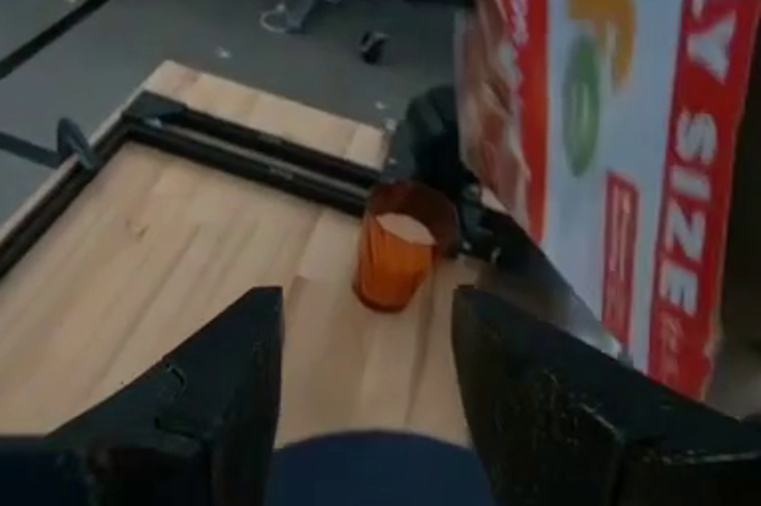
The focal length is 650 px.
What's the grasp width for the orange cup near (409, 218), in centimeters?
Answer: 7.8
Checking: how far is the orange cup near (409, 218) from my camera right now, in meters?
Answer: 0.654
